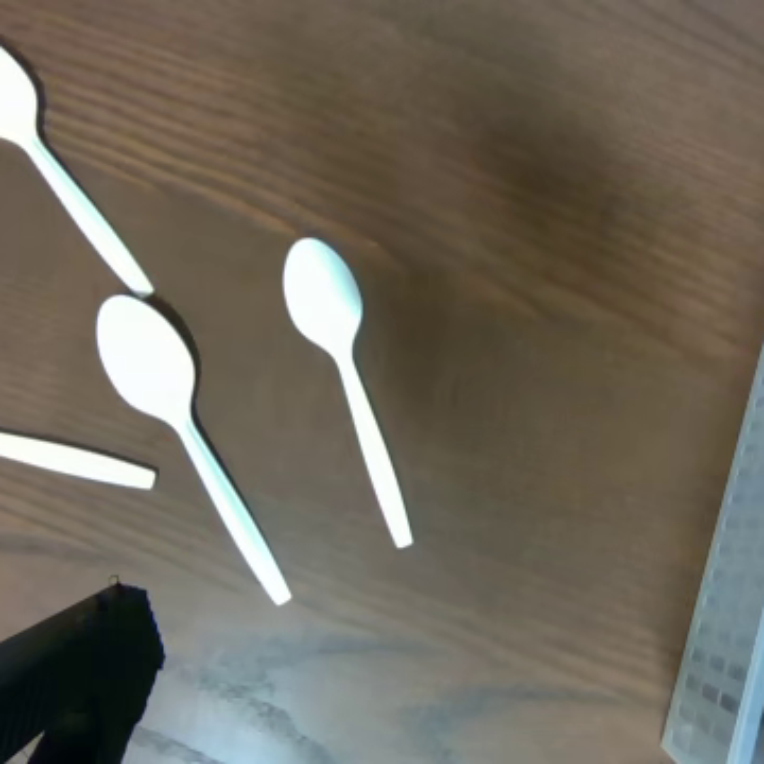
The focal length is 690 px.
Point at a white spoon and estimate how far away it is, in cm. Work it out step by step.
Pixel: (321, 289)
Endpoints: (299, 241), (403, 499)
Apparent size = sqrt((403 - 299)^2 + (499 - 241)^2) = 278 px
Actual size: about 14.6 cm
Distance from the camera = focal length * actual size / apparent size = 690 * 14.6 / 278 = 36.2 cm
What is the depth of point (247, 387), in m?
0.35
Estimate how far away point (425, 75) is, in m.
0.40
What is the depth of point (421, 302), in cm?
37.0
